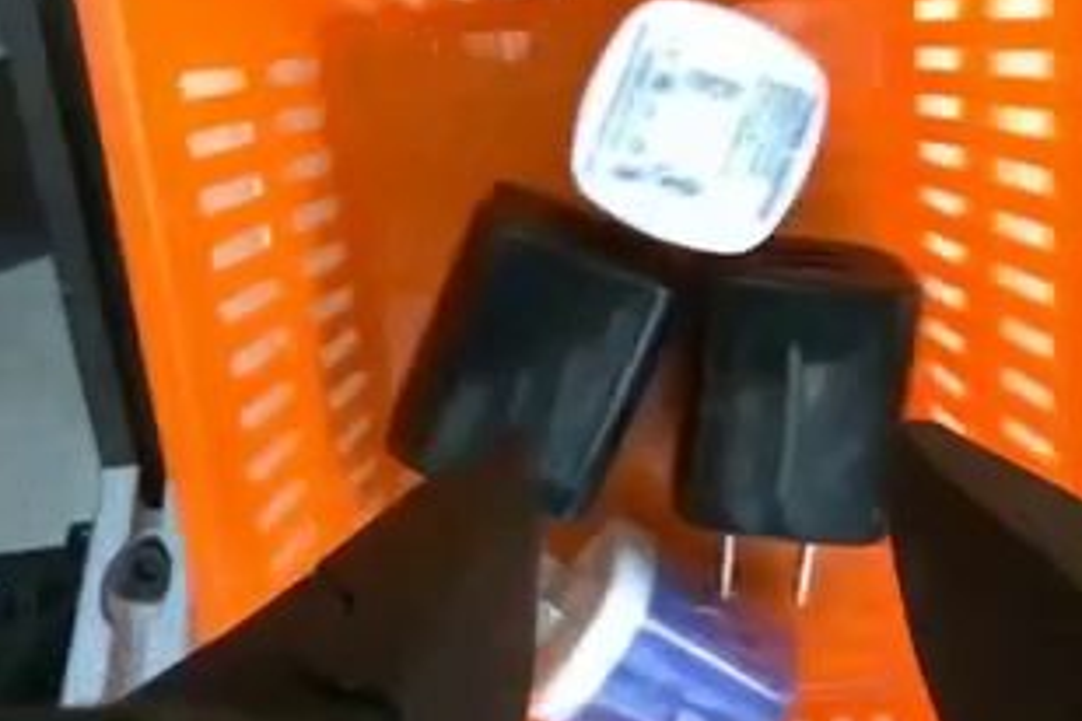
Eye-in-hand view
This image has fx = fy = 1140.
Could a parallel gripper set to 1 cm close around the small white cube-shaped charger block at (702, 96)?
no
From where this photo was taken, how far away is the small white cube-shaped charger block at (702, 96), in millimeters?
In this image, the depth of the small white cube-shaped charger block at (702, 96) is roughly 147 mm.
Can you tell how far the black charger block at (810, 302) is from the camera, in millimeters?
The black charger block at (810, 302) has a depth from the camera of 154 mm.
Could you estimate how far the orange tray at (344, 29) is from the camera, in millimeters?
The orange tray at (344, 29) sits 173 mm from the camera.
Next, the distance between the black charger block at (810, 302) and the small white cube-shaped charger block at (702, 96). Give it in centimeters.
In the real scene, the black charger block at (810, 302) and the small white cube-shaped charger block at (702, 96) are separated by 3.2 cm, point to point.
